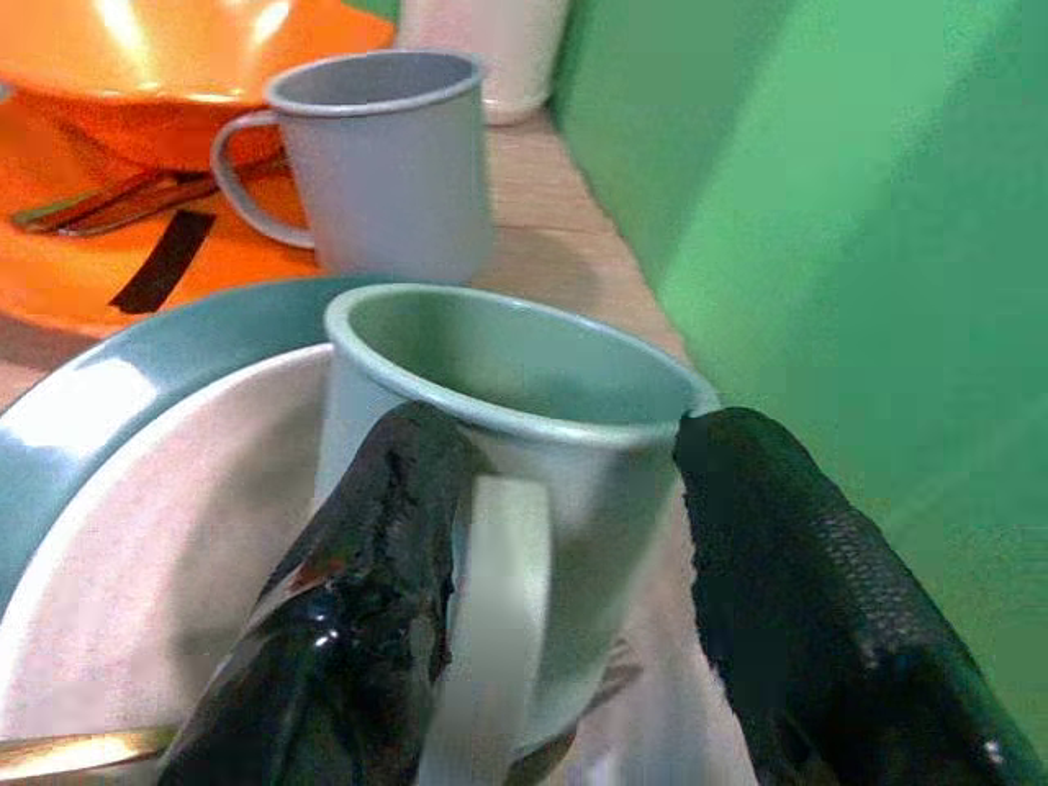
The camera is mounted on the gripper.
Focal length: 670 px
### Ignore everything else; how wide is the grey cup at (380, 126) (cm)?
10.9cm

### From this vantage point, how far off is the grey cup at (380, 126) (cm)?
21.5cm

